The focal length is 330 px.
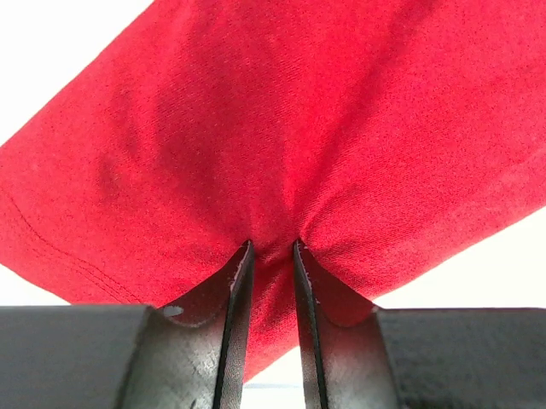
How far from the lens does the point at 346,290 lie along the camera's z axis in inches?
3.44

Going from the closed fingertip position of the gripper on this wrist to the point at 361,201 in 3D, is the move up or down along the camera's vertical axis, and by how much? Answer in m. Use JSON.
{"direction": "up", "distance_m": 0.021}

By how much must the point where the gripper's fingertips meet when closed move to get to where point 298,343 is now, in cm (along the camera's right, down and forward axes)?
(1.3, 4.8, 1.0)

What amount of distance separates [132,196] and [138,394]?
0.10m

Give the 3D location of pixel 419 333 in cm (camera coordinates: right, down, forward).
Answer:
(1.4, 1.2, 3.1)

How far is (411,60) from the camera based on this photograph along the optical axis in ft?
0.36

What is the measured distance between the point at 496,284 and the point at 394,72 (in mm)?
122

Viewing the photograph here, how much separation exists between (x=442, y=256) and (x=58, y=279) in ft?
0.55

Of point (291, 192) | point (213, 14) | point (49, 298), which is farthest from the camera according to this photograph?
point (49, 298)

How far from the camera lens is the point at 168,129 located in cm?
11.8

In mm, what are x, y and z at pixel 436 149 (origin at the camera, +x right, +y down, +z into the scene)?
(61, -22, 122)

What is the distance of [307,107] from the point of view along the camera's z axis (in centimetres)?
11.5

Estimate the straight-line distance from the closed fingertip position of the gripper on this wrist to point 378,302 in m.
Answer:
0.07

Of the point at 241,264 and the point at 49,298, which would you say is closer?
the point at 241,264

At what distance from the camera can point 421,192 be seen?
0.13 m

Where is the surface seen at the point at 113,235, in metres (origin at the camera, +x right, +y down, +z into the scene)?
(-0.067, 0.011, 0.134)

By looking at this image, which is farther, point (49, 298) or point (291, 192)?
point (49, 298)

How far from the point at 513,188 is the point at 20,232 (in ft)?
0.65

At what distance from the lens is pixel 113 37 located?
11.0 centimetres

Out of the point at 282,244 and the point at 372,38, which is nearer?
the point at 372,38

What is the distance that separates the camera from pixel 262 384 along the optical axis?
200mm

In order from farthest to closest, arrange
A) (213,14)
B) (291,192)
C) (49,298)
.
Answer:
(49,298), (291,192), (213,14)

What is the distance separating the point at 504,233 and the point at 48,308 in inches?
6.73

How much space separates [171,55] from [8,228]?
0.10 meters

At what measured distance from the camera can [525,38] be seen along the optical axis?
10.7 cm

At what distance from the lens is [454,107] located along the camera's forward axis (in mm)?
117

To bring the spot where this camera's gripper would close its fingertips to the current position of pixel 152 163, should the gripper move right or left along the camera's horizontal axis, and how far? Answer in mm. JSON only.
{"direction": "left", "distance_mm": 44}
